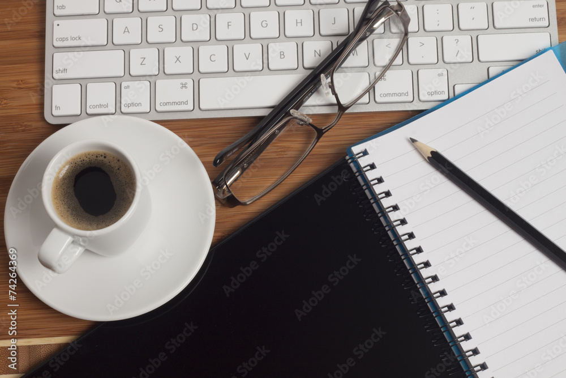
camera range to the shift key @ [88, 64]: 28.4 cm
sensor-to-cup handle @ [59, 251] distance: 23.2 cm
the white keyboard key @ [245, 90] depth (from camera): 28.4 cm
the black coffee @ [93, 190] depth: 26.1 cm
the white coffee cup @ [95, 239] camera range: 23.9 cm
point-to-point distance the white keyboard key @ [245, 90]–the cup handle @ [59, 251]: 12.9 cm
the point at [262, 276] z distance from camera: 28.4 cm
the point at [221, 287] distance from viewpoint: 28.3 cm
